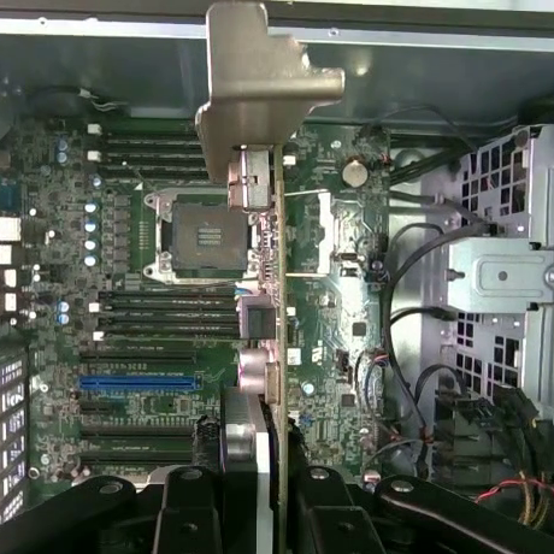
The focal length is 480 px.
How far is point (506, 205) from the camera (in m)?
0.326
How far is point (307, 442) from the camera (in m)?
0.382
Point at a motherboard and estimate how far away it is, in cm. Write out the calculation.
Location: (137, 261)
Edges: (10, 311), (377, 302)
Size in pixels = sqrt((377 - 10)^2 + (311 - 302)^2) = 367 px
True size: about 28.8 cm
Depth = focal length * true size / size in pixels = 480 * 28.8 / 367 = 37.7 cm
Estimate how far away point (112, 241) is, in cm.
37.1
